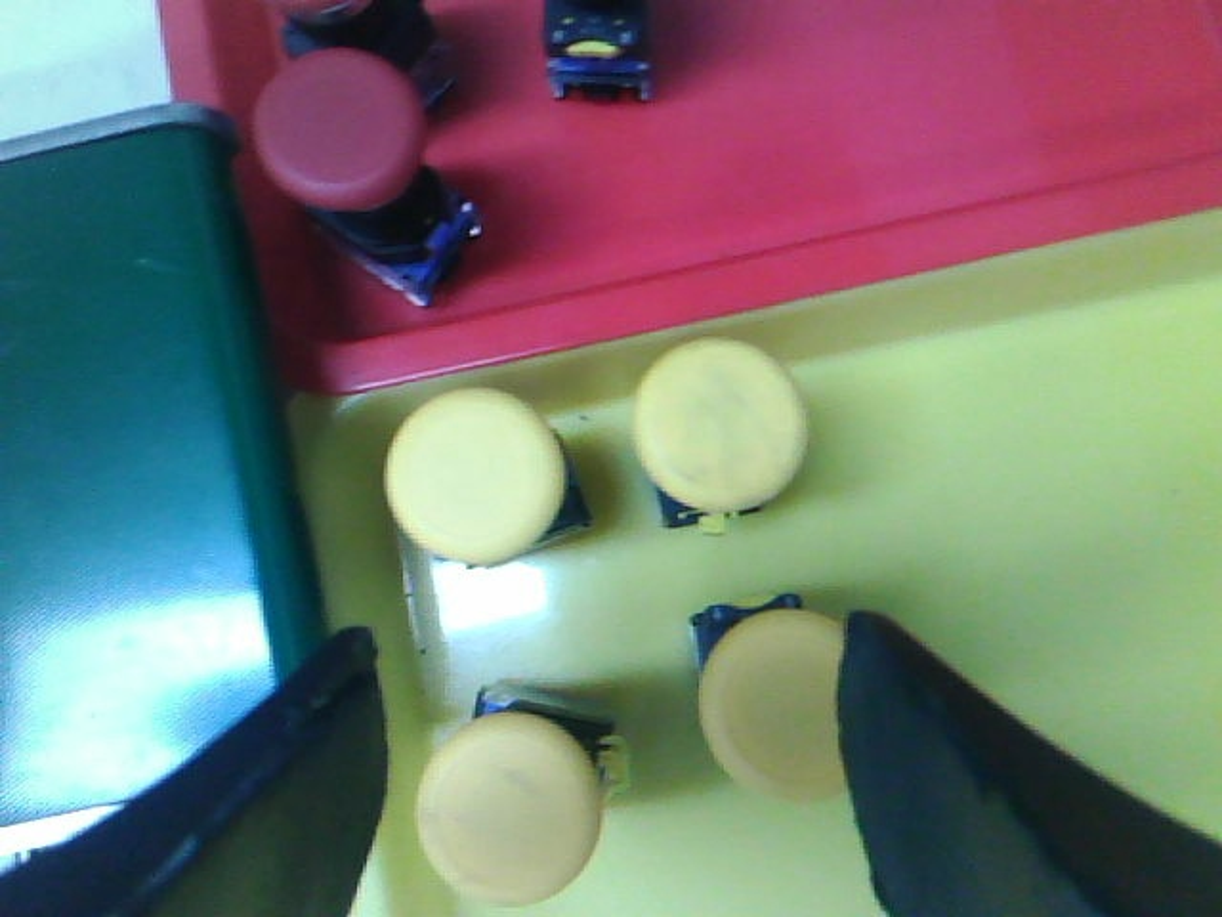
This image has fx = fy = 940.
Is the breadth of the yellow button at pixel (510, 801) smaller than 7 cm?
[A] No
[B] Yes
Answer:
[B] Yes
